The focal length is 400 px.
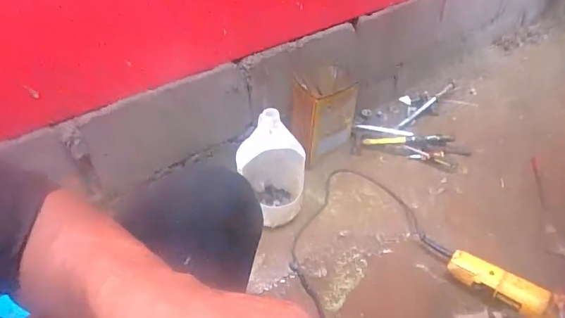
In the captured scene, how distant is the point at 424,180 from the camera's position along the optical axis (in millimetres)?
1122

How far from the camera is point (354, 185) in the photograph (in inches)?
43.84

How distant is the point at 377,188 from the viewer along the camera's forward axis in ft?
3.617

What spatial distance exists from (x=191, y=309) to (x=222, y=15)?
0.782 meters

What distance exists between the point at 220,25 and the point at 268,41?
15.9cm

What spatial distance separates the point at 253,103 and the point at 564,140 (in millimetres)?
962

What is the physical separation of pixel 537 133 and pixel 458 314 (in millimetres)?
753

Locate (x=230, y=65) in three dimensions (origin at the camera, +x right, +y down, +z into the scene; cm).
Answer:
(-12.6, -22.4, 95.7)

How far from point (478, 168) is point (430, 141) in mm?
157

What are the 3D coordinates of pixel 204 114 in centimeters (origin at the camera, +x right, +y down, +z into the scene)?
(-18.8, -10.8, 96.3)

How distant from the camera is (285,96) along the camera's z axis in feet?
3.423

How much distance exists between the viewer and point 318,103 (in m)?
1.016

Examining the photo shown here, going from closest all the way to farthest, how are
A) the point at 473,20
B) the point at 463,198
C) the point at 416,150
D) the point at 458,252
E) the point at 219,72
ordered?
1. the point at 458,252
2. the point at 219,72
3. the point at 463,198
4. the point at 416,150
5. the point at 473,20

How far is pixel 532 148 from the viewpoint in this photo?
1207mm

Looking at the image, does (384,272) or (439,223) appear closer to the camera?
(384,272)

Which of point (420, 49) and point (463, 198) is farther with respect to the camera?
point (420, 49)

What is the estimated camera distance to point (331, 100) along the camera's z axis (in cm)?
102.3

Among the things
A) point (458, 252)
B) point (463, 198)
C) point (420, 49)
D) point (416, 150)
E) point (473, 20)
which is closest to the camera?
point (458, 252)

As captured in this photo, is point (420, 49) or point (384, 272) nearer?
point (384, 272)

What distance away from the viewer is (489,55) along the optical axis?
5.328ft

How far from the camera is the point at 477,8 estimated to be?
152.4cm

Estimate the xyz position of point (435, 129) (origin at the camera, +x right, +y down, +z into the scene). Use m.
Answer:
(0.494, -0.097, 1.292)

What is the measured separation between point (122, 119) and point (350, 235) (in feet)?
1.934
